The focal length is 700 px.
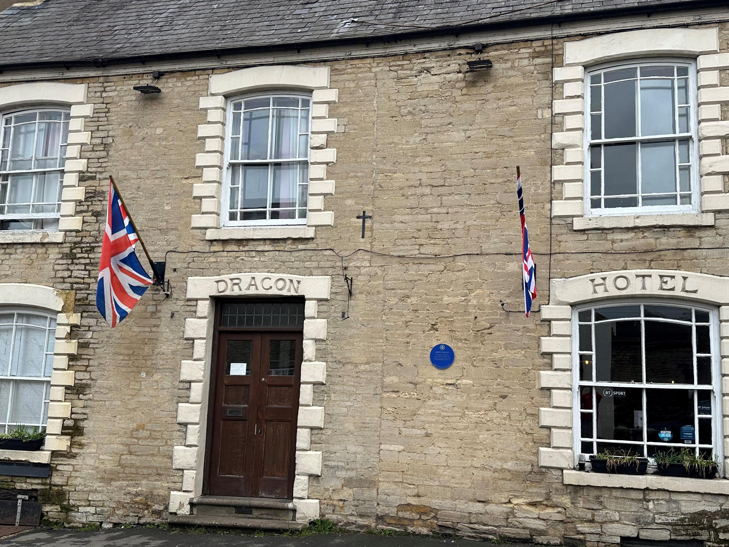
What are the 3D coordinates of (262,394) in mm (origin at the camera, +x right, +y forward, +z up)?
(-1280, 8907, -1537)

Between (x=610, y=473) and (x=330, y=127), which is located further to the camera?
(x=330, y=127)

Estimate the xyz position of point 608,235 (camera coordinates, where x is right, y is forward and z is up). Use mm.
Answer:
(2767, 7752, 433)

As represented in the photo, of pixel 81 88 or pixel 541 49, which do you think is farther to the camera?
pixel 81 88

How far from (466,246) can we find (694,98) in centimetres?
312

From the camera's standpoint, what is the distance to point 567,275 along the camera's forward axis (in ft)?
25.7

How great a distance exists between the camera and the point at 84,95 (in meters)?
9.96

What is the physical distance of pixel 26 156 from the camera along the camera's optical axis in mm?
10241

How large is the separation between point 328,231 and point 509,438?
10.9ft

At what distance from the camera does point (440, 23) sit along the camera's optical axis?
886 centimetres

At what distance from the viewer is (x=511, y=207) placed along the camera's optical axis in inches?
320

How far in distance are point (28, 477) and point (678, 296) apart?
828cm

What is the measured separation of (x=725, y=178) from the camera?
7444 millimetres

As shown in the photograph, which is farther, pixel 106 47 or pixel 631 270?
pixel 106 47

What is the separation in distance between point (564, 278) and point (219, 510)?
4964 millimetres

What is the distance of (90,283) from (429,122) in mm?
4916

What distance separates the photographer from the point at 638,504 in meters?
7.22

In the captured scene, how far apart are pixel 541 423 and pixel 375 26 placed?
5452 millimetres

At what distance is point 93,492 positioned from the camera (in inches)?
355

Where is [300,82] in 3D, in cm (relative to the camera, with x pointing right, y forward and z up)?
(-82, 915, 249)

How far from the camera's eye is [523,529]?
7.57 metres
